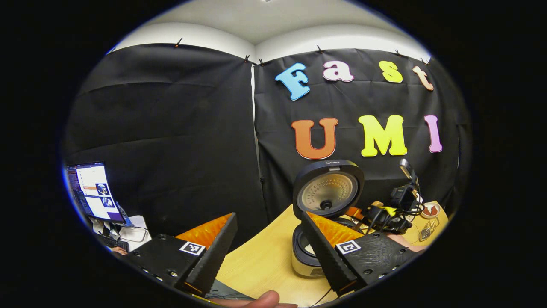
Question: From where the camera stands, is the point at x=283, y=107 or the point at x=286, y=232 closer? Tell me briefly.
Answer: The point at x=286, y=232.

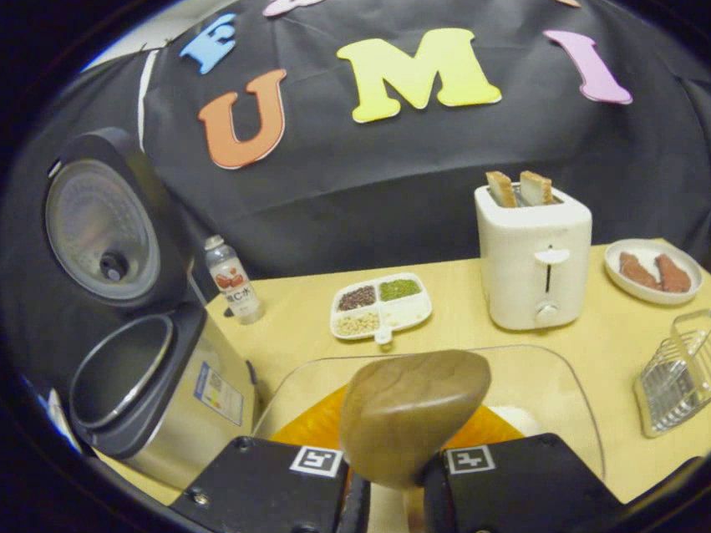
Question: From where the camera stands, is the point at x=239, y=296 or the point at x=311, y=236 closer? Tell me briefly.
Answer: The point at x=239, y=296.

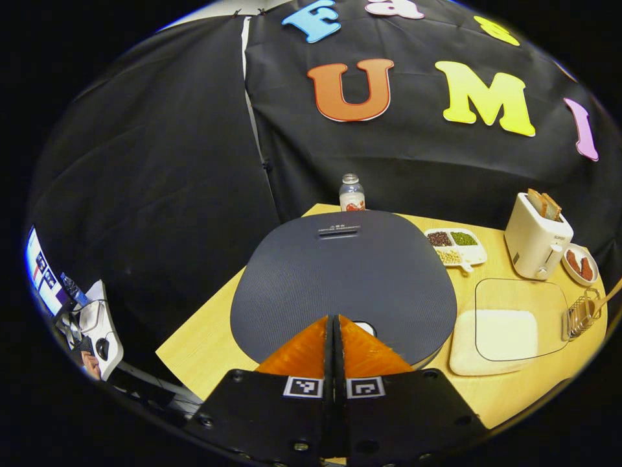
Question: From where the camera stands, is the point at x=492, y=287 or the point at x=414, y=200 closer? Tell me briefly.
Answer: The point at x=492, y=287.

